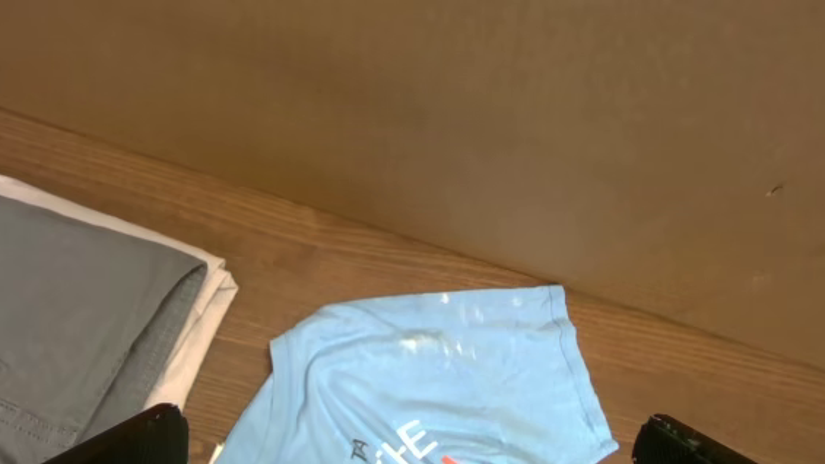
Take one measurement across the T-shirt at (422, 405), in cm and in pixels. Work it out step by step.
True size ≈ 35.0 cm
Opposite edges: (250, 405), (599, 405)
Size in the image = 599 − 250 = 349 px
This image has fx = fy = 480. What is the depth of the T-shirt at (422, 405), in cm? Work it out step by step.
Depth = focal length × true size / size in the image = 480 × 35.0 / 349 = 48.1 cm
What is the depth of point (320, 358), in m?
0.44
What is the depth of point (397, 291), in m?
0.50
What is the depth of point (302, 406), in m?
0.42
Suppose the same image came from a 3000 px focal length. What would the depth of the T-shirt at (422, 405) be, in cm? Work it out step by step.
Depth = focal length × true size / size in the image = 3000 × 35.0 / 349 = 300.9 cm
